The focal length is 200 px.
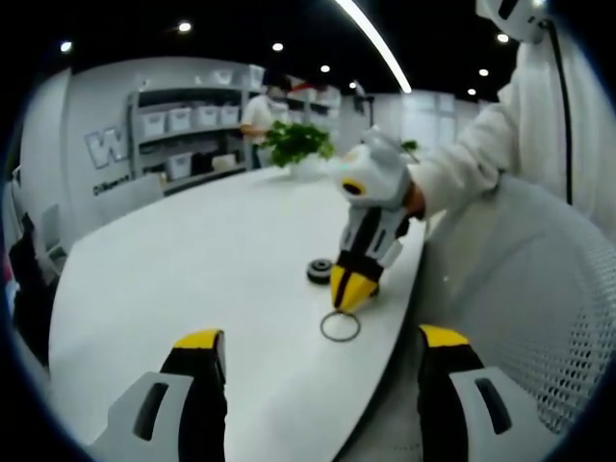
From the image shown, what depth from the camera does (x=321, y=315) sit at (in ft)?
0.757

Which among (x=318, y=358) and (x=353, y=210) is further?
(x=353, y=210)

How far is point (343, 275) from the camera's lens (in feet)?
0.763

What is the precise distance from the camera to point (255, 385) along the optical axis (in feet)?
0.483

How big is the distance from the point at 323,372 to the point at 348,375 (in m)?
0.024

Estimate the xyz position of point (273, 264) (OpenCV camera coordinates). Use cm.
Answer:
(-6.8, 4.7, 33.0)

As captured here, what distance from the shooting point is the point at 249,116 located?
1.543 metres

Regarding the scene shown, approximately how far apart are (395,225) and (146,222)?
2.548 ft

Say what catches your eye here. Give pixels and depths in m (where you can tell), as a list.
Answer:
- white sleeve (462, 173): 0.230 m
- white mesh panel (549, 290)

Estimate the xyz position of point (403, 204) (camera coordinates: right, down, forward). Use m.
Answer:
(0.098, -0.035, 0.211)

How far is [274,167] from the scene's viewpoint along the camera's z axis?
1442 mm

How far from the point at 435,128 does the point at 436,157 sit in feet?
16.931

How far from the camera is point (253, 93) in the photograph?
222.7 cm

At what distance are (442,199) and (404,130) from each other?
5202mm

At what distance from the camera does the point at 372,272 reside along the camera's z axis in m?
0.208

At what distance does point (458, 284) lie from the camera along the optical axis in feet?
0.685

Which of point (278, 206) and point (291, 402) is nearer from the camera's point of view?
point (291, 402)
